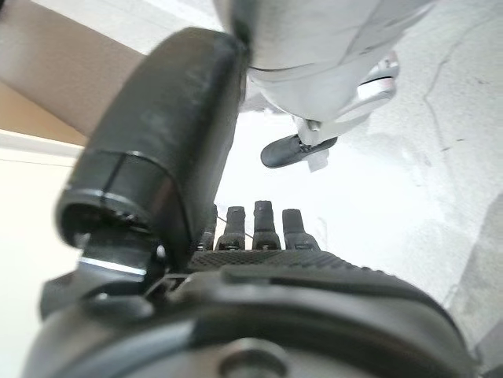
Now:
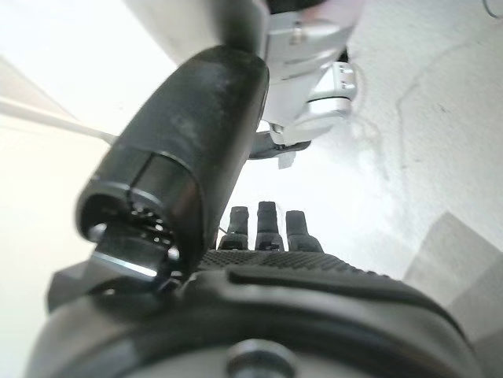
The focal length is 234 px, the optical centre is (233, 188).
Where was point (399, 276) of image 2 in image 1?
[459, 268]
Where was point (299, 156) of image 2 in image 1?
[327, 152]
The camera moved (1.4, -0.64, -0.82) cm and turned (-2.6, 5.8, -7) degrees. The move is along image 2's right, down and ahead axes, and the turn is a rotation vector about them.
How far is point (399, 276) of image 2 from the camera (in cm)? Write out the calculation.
In image 1: (459, 268)
Lens distortion: small
Corrected for the turn = (459, 268) rotated by (2.6, -5.8, 7) degrees = (405, 273)
Parallax in x = 405 − 399 = 6 px, too small to triangulate
Estimated depth ≈ 62.7 cm
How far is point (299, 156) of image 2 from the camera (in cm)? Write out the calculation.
In image 1: (327, 152)
Lens distortion: small
Corrected for the turn = (327, 152) rotated by (2.6, -5.8, 7) degrees = (305, 153)
Parallax in x = 305 − 299 = 6 px, too small to triangulate
Estimated depth ≈ 64.5 cm
